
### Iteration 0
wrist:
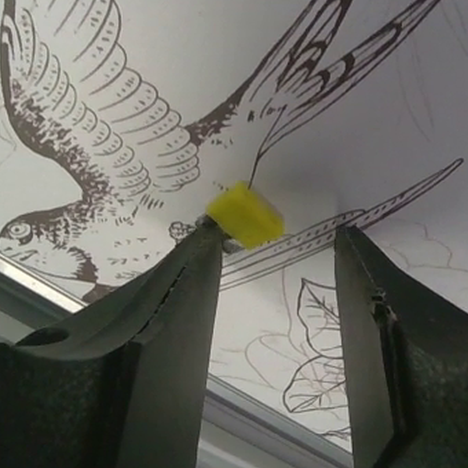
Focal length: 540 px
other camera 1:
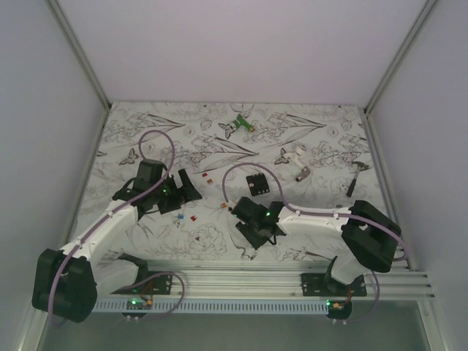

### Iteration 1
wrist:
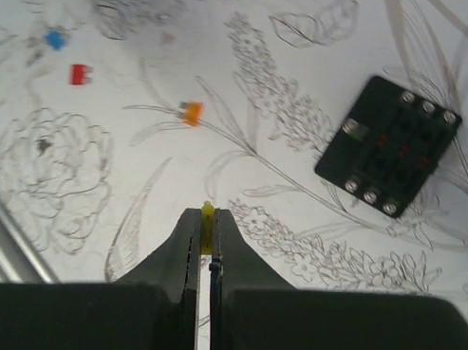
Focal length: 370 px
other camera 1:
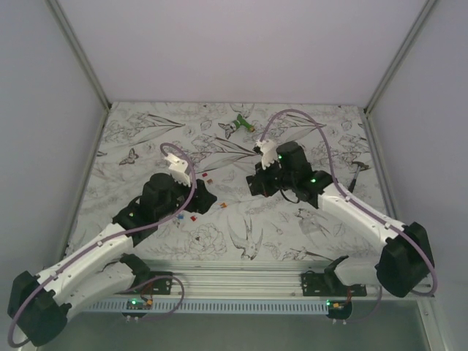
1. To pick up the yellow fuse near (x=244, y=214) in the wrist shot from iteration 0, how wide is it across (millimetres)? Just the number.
19
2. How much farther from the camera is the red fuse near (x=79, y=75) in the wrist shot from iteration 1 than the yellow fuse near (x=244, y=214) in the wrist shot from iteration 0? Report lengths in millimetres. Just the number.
206
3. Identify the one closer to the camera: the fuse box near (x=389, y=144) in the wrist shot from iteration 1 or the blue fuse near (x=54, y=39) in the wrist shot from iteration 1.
fuse box
